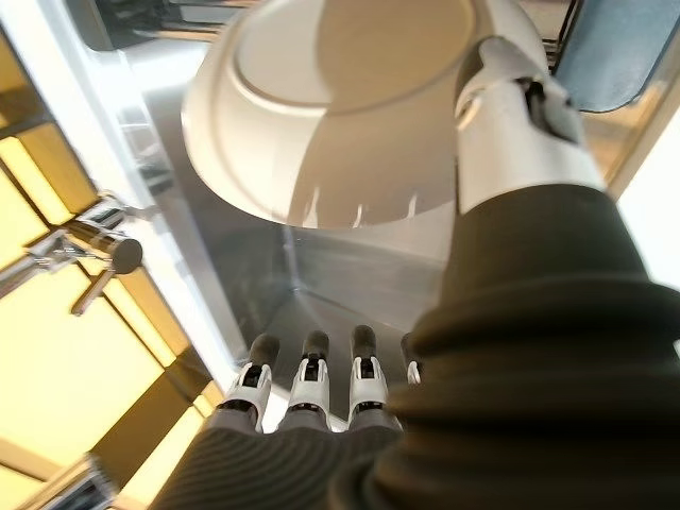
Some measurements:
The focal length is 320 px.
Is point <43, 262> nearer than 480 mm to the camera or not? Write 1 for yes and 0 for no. 1
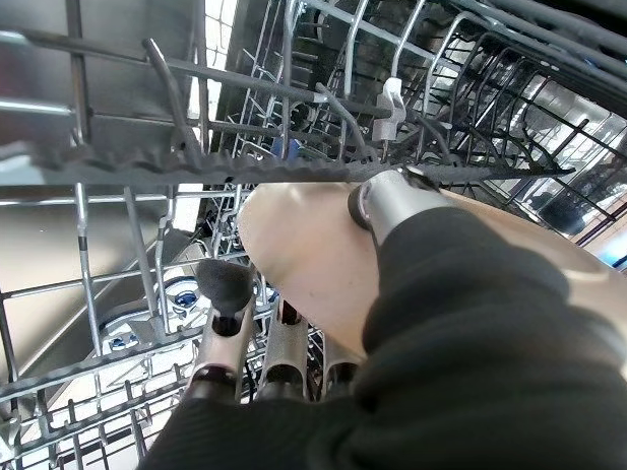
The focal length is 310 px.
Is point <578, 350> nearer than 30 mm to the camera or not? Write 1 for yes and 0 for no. 0
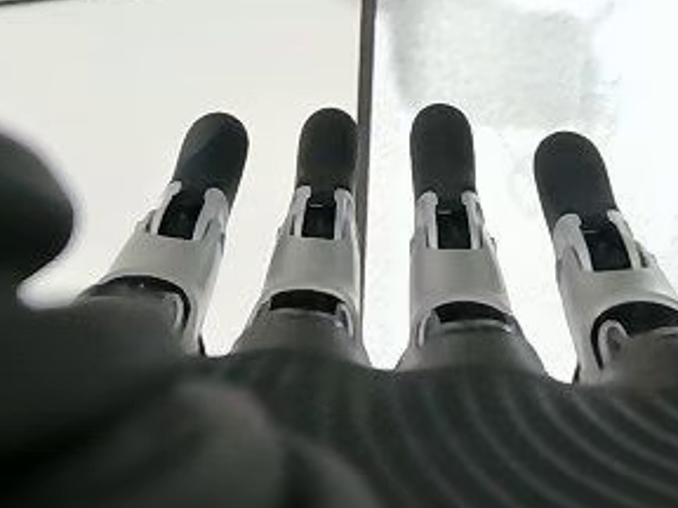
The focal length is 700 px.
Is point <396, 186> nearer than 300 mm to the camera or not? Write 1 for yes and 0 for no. 0
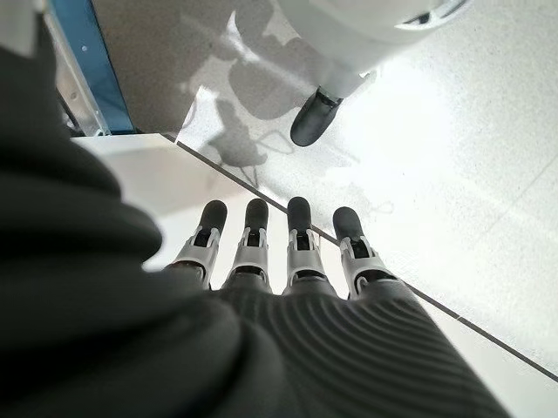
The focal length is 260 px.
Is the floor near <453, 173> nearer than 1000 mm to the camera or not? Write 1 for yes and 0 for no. 1
